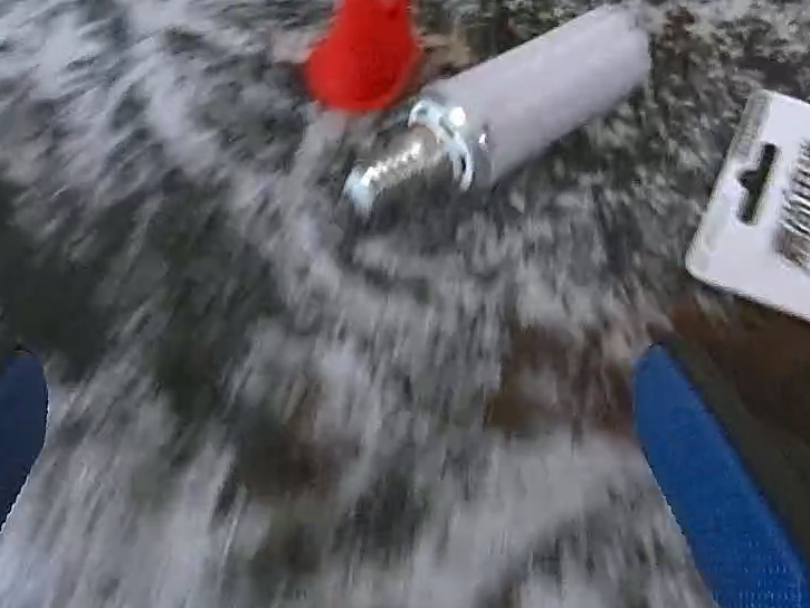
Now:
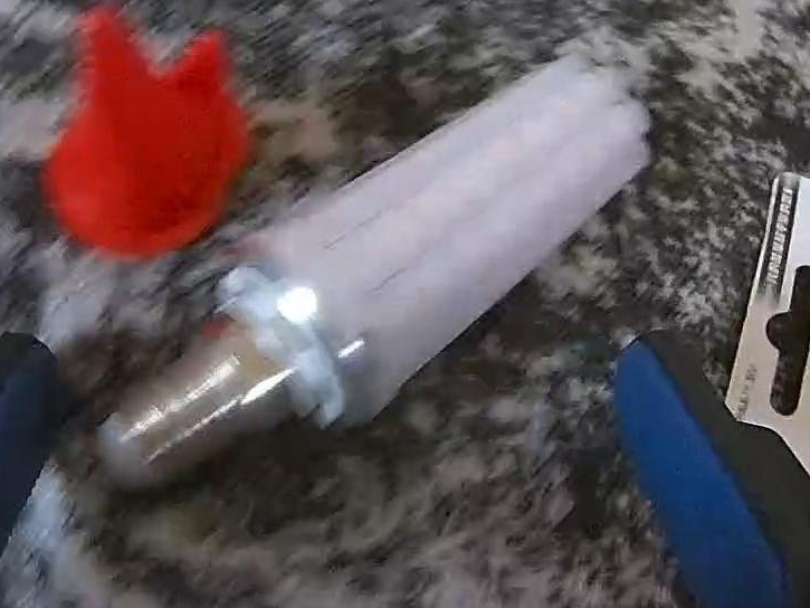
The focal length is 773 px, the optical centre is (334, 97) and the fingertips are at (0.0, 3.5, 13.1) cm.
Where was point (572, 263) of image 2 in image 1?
[609, 128]
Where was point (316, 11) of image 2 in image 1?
out of view
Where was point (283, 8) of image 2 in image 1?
out of view
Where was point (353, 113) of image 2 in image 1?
[479, 42]
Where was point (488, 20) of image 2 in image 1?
out of view
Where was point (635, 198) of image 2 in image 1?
[651, 96]
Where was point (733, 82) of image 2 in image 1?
[724, 32]
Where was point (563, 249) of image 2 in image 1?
[604, 119]
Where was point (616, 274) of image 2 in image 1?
[637, 137]
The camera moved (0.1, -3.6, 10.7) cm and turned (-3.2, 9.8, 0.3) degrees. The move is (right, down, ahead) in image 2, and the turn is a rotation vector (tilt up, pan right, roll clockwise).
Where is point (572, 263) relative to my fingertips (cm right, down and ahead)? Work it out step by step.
Match in image 1: (609, 128)
Lens distortion: small
Corrected for the turn = (609, 128) rotated by (3.2, -9.8, -0.3) degrees = (467, 83)
Shift in y = 83 - 263 = -180 px
Pixels from centre = 83 - 97 = -14 px
Depth = (focal length × move down - pixels from centre × move ahead) / shift = (773 × (-3.6) - (-14) × 10.7) / (-180) = (-2782.8 - (-149.8)) / (-180) = -2633 / (-180) = 14.6 cm
Right of the camera ≈ 4.7 cm
Down from the camera ≈ 3.3 cm
Offset = (right, down, depth) - fingertips = (4.7, 3.3, 14.6) - (0.0, 3.5, 13.1) = (4.7, -0.2, 1.5) cm
Would closing now pinch that exact spot? maybe
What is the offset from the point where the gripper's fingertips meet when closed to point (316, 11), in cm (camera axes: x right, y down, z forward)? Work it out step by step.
Match in image 1: out of view, so can't triangulate
Depth ≈ 16.4 cm
Right of the camera = (x - centre x) × depth / focal length = (316 - 334) × 16.4 / 773 = -0.4 cm
Down from the camera = (y - centre y) × depth / focal length = (11 - 97) × 16.4 / 773 = -1.8 cm
Offset = (right, down, depth) - fingertips = (-0.4, -1.8, 16.4) - (0.0, 3.5, 13.1) = (-0.4, -5.3, 3.3) cm
Would closing now pinch that exact spot? no
